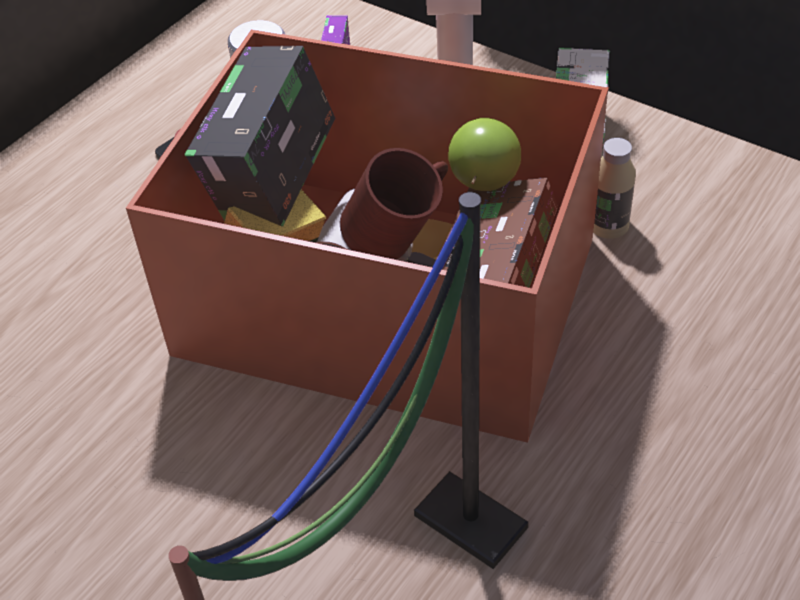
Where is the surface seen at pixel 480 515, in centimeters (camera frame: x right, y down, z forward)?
(7.6, 20.3, 111.7)

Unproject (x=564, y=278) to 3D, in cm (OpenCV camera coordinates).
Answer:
(16.6, -2.2, 119.5)

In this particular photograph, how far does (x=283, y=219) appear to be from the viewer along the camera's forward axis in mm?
1182

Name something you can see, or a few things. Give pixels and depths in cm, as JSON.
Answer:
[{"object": "mug", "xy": [400, 193], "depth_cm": 124.2}]

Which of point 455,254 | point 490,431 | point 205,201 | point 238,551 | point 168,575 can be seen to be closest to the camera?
point 238,551

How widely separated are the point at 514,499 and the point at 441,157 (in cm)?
41.7

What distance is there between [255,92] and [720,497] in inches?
23.54

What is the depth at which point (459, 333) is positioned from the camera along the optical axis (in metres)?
1.099

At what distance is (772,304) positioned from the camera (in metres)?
1.297

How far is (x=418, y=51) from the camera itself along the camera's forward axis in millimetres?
1639

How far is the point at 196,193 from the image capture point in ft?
4.117

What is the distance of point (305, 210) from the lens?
1205 mm

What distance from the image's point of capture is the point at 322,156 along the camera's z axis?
1414mm

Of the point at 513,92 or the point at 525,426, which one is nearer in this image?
the point at 525,426

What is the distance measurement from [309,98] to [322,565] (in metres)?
0.466

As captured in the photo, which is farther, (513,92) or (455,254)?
(513,92)

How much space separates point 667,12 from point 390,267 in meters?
0.823

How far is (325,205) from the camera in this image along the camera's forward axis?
1433 millimetres
